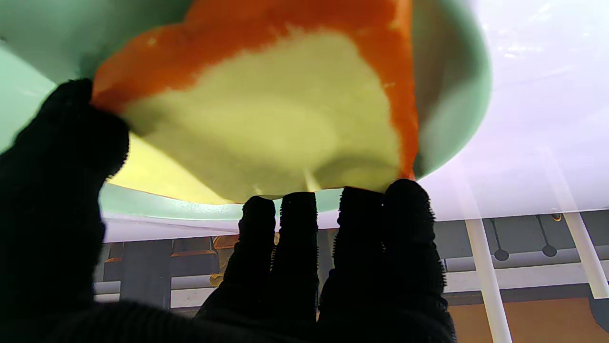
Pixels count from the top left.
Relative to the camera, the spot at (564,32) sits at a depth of 7.6 centimeters.
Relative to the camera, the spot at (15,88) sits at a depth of 7.6 centimeters.
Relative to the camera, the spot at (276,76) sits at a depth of 6.3 centimeters.
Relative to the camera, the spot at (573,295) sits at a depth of 33.4 centimeters.
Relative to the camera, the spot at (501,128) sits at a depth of 13.0 centimeters.
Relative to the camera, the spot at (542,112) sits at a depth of 11.8 centimeters.
